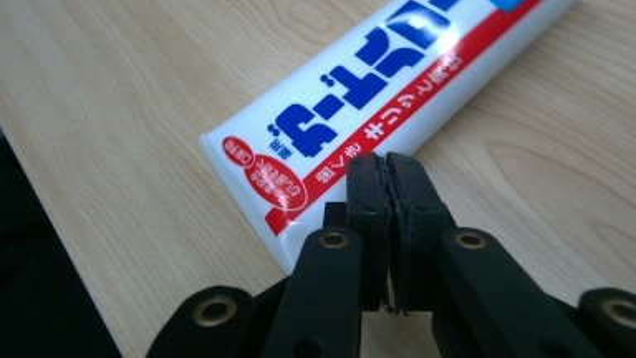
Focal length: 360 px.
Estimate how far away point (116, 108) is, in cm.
15.3
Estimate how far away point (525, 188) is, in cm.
11.7
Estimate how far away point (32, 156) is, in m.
0.149
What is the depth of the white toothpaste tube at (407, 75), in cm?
12.0
